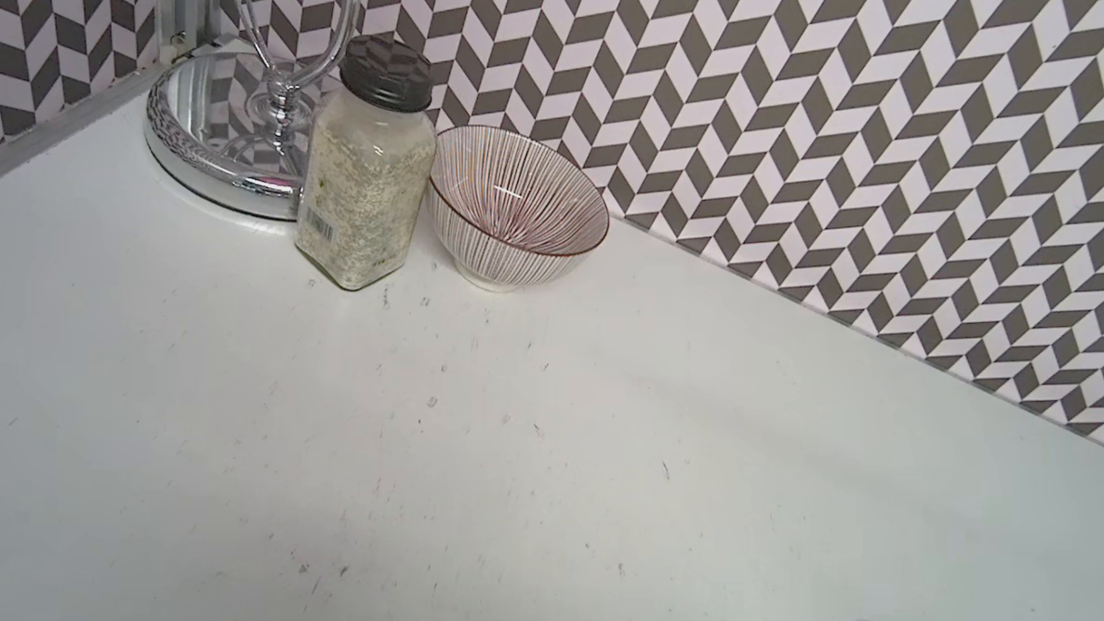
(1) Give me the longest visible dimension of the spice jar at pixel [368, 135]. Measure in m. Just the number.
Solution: 0.124
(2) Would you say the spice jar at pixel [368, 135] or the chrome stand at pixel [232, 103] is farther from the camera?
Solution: chrome stand
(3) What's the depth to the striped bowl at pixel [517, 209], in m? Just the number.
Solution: 0.415
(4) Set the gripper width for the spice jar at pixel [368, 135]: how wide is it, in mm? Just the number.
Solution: 59
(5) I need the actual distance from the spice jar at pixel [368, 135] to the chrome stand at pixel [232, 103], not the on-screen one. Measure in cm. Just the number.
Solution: 15.0
